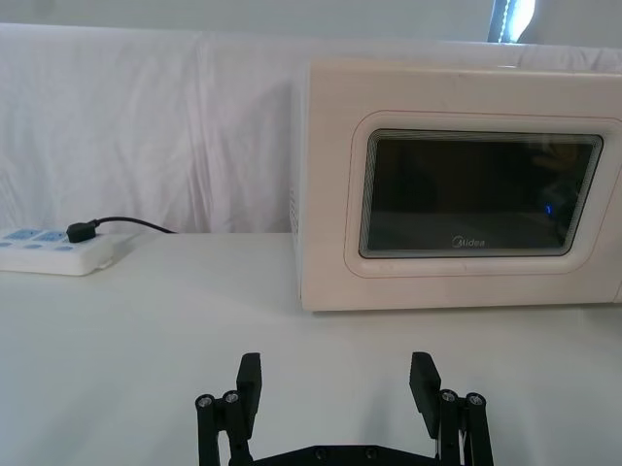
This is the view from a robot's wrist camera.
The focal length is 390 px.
Guess how far the door seen at [476, 206] is from the lens. Roughly is fine.
I'd estimate 38 centimetres.
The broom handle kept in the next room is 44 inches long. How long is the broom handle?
The broom handle is 44 inches long.
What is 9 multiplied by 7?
It's 63.
Next: the spot at pixel [36, 57] or the spot at pixel [441, 227], which is closer to the camera?
The spot at pixel [441, 227] sits closer.
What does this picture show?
A black two-fingered gripper faces a white surface with a Midea microwave on the right, a power strip on the left and a white cloth hanging behind.
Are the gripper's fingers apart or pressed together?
The gripper's fingers are apart.
Which lies at the greater depth: the white power strip seen at [53, 248] or the spot at pixel [49, 433]?
My answer is the white power strip seen at [53, 248].
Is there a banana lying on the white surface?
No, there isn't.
